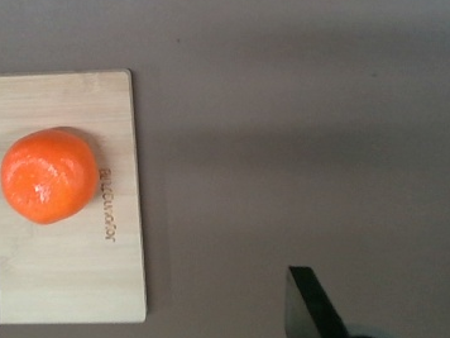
- the orange distance from viewpoint (centimeters): 36
- the orange width (centimeters): 7
